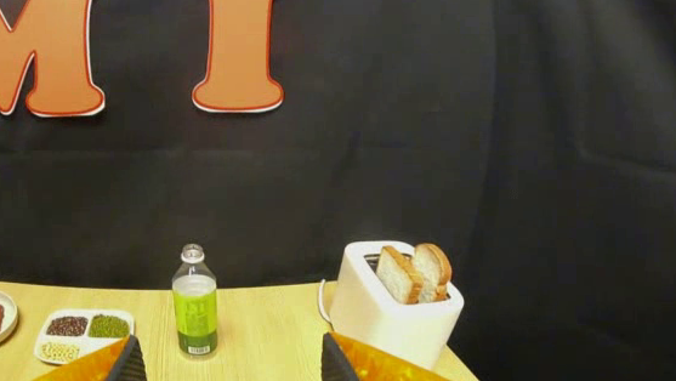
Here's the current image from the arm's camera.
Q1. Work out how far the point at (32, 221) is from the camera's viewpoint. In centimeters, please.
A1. about 58.5 cm

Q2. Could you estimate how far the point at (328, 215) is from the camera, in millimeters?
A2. about 799 mm

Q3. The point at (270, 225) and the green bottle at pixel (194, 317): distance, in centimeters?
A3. about 31.3 cm

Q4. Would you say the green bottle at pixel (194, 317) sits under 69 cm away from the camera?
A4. yes

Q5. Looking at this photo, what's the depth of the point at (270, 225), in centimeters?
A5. about 76.0 cm

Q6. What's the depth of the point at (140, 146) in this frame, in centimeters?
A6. about 62.1 cm

